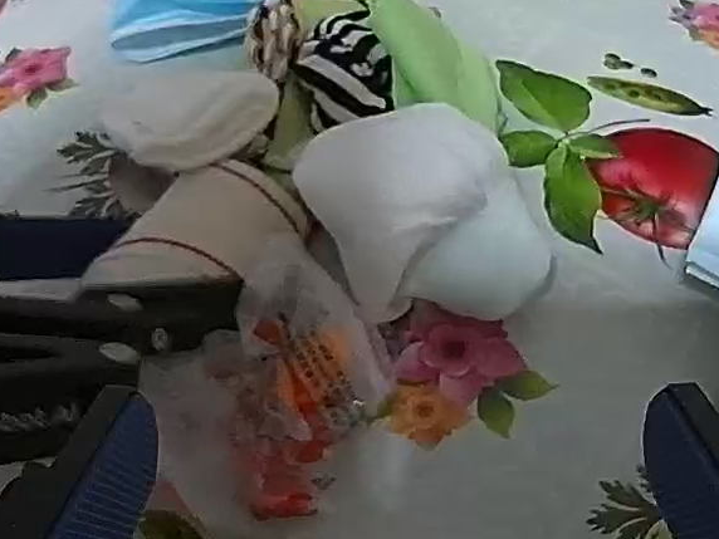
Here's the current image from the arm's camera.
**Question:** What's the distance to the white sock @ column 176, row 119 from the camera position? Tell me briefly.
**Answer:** Around 22.7 centimetres.

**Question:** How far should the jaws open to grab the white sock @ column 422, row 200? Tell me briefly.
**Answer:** Roughly 5.6 centimetres.

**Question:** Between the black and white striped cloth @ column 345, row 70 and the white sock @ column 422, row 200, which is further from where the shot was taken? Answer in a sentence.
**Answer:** The black and white striped cloth is farther.

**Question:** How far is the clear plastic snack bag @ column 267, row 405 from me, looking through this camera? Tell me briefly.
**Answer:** Depth: 18.9 centimetres.

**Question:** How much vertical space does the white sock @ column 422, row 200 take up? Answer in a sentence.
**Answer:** It stands 5.3 centimetres high.

